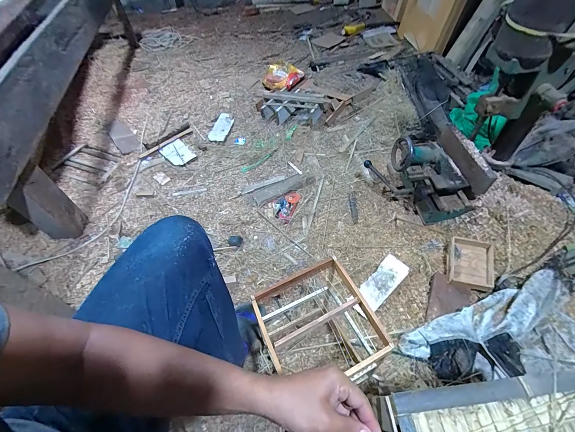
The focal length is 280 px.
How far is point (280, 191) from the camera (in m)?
1.240
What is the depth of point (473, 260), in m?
0.889
